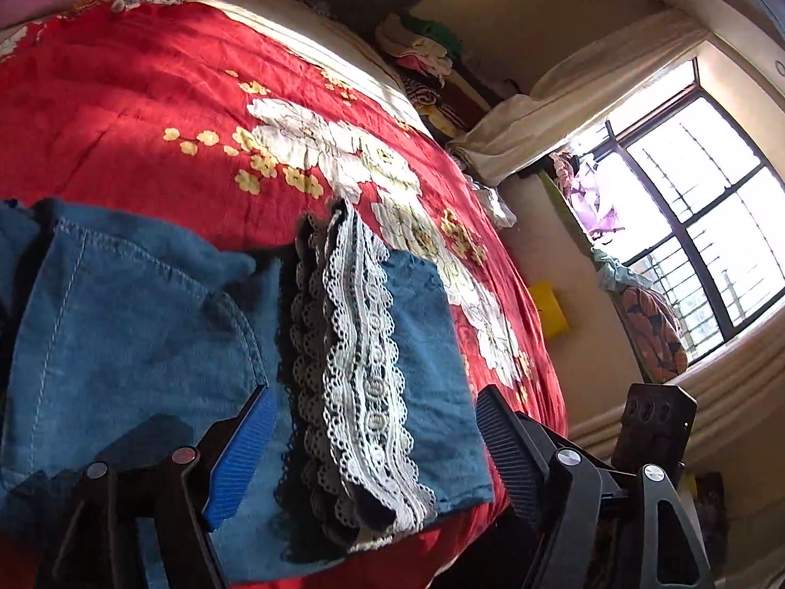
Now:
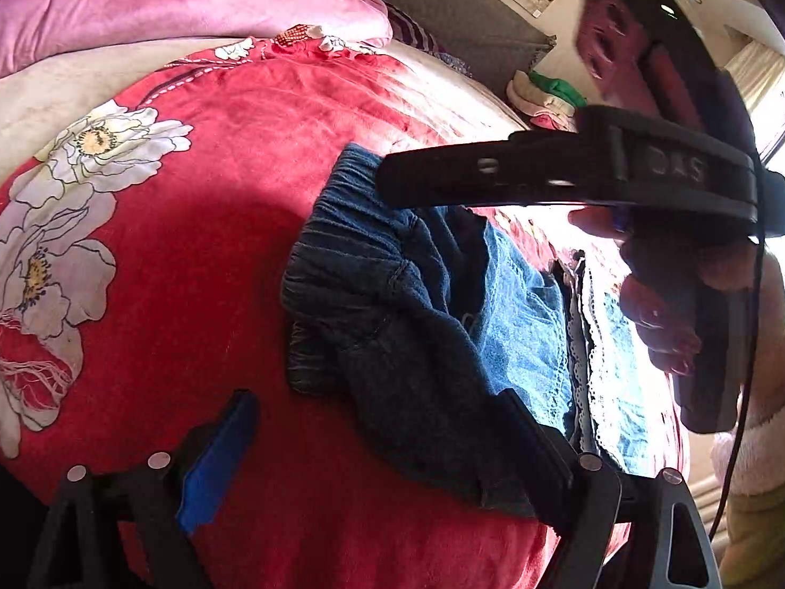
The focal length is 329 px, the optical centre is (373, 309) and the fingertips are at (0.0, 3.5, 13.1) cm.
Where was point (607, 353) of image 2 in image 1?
[366, 343]
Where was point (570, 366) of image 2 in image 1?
[294, 370]
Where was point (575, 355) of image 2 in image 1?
[310, 353]
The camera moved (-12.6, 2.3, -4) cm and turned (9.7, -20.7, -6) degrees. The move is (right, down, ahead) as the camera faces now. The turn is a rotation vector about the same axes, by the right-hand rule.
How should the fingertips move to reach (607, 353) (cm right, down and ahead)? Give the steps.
Same point in image 1: (366, 343)
Lens distortion: too large to triangulate
Depth by eye ≈ 20.8 cm
Right of the camera ≈ 18.4 cm
Down from the camera ≈ 3.5 cm
From the fingertips = (right, down, depth) - fingertips = (18.4, 3.5, 20.8) - (0.0, 3.5, 13.1) = (18.4, 0.0, 7.7) cm
If I closed now, would that point be between the fingertips? no
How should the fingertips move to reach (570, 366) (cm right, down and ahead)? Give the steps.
Same point in image 1: (294, 370)
Lens distortion: too large to triangulate
Depth by eye ≈ 19.5 cm
Right of the camera ≈ 13.6 cm
Down from the camera ≈ 3.9 cm
From the fingertips = (right, down, depth) - fingertips = (13.6, 3.9, 19.5) - (0.0, 3.5, 13.1) = (13.6, 0.4, 6.4) cm
If I closed now, would that point be between the fingertips? no
